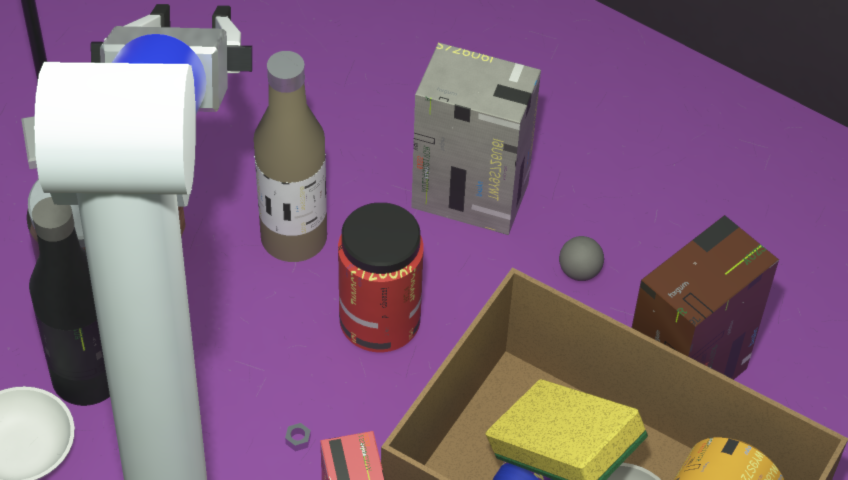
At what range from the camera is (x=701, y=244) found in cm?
155.4

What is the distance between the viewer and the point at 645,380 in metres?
1.592

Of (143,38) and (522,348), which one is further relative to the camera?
(522,348)

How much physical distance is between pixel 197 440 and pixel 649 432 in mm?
506

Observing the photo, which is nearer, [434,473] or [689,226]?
[434,473]

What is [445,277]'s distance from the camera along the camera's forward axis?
172.8 centimetres

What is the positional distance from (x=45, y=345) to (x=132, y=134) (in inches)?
23.93

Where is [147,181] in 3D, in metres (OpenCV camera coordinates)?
(-0.146, -0.031, 1.029)

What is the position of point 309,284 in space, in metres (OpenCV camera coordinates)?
(-0.101, 0.039, 1.720)

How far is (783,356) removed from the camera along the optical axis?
1.688 metres

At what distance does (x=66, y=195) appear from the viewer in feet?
3.726

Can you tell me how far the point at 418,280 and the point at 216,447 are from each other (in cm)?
21.8

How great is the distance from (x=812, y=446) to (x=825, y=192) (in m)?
0.344

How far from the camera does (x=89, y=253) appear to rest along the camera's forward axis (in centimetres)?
110.8

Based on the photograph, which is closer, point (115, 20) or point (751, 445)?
point (751, 445)

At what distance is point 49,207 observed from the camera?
1.475 metres

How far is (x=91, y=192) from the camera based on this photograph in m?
1.042

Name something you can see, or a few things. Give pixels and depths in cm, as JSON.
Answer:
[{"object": "bottle", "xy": [290, 166], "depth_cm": 162.3}, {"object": "box", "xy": [709, 298], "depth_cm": 152.3}]
